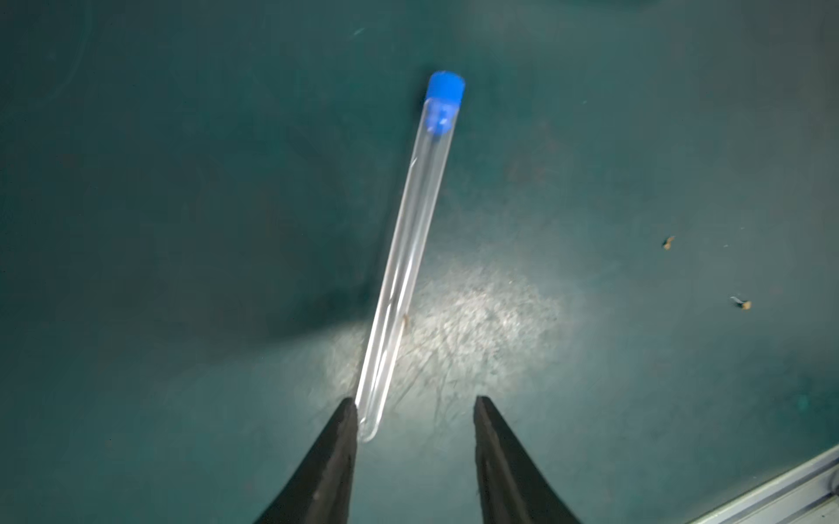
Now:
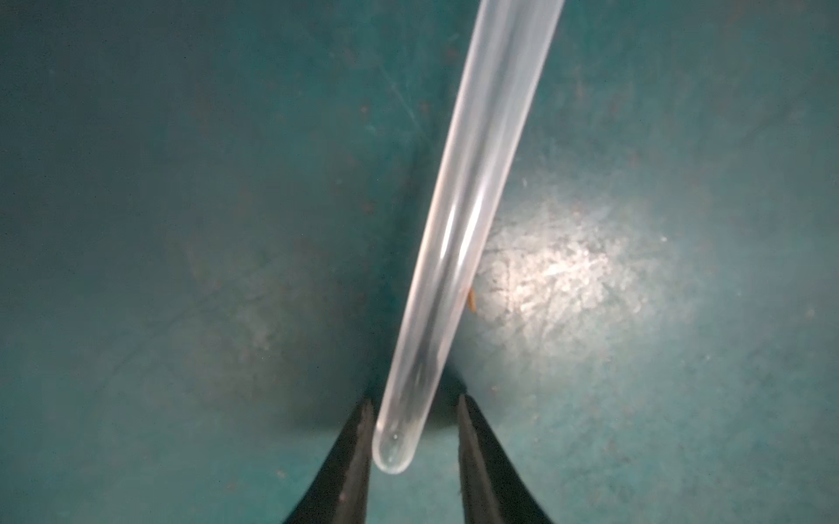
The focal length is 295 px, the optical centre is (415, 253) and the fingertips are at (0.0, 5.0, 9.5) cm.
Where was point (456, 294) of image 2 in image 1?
[400, 317]
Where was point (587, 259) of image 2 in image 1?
[475, 295]
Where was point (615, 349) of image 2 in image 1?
[498, 346]
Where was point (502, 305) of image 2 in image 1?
[434, 325]
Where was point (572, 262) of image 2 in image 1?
[467, 297]
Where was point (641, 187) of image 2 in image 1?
[495, 257]
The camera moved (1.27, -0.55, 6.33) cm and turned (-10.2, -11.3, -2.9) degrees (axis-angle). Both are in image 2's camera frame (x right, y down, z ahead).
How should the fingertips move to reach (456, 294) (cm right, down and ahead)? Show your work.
Match in image 1: (400, 317)
Lens distortion: small, but non-square pixels can throw off triangulation
Depth by eye ~ 7.6 cm
Right of the camera = (x - centre x) * depth / focal length = (456 - 415) * 7.6 / 295 = 1.1 cm
Down from the camera = (y - centre y) * depth / focal length = (294 - 253) * 7.6 / 295 = 1.1 cm
From the fingertips = (right, down, depth) - fingertips = (1.1, 1.1, 7.6) - (0.0, 5.0, 9.5) = (1.1, -3.9, -1.9) cm
If I closed now, would that point be between the fingertips? no
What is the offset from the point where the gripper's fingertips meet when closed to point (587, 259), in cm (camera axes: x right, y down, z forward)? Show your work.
Match in image 1: (475, 295)
Lens distortion: small
Corrected for the turn = (475, 295) rotated by (10.2, 11.3, 2.9) degrees = (537, 248)
Parallax in x = 537 - 587 = -50 px
Pixels from centre = 537 - 415 = 122 px
Depth = (focal length * move right - pixels from centre * move ahead) / parallax = (295 * 1.27 - 122 * 6.33) / (-50) = (374.65 - 772.26) / (-50) = -397.61 / (-50) = 8.0 cm
Right of the camera = (x - centre x) * depth / focal length = (587 - 415) * 8.0 / 295 = 4.7 cm
Down from the camera = (y - centre y) * depth / focal length = (259 - 253) * 8.0 / 295 = 0.2 cm
From the fingertips = (right, down, depth) - fingertips = (4.7, 0.2, 8.0) - (0.0, 5.0, 9.5) = (4.7, -4.8, -1.5) cm
If I closed now, would that point be between the fingertips? no
